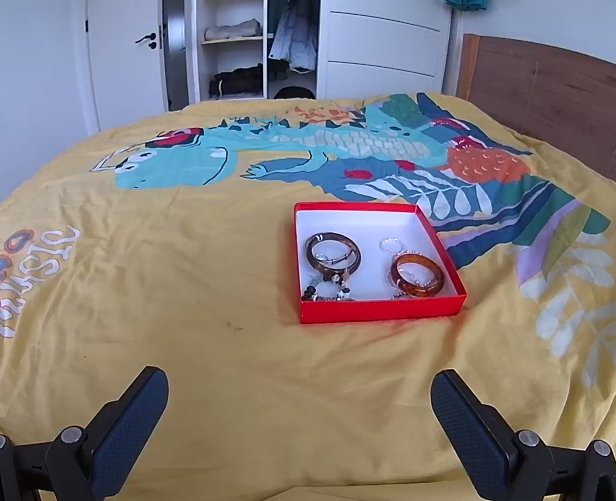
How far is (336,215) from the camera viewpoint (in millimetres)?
488

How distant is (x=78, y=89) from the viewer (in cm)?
172.0

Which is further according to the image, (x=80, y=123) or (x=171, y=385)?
(x=80, y=123)

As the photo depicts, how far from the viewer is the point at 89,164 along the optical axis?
29.85 inches

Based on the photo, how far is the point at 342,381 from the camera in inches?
10.94

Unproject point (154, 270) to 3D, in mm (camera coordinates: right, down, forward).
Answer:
(-218, 24, 401)

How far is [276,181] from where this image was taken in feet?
1.984

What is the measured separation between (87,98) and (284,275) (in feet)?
8.420

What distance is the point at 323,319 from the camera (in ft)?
1.101

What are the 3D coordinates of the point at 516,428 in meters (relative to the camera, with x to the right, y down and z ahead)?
(0.214, 0.172, 0.221)

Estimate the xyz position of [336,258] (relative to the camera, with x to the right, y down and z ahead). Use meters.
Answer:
(0.039, 0.010, 0.430)

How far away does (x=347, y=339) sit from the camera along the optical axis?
1.050ft

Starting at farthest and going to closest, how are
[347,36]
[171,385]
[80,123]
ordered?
[80,123]
[347,36]
[171,385]

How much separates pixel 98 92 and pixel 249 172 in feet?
7.118

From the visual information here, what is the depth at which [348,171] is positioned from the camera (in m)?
0.658

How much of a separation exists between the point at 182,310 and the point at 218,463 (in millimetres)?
190

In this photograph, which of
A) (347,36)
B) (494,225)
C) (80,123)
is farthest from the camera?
(80,123)

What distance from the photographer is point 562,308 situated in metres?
0.328

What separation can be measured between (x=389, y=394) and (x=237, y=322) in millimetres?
180

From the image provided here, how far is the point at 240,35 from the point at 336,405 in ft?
5.988

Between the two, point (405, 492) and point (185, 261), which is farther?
point (185, 261)

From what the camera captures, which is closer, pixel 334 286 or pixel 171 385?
pixel 171 385

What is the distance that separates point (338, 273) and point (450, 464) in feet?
0.875
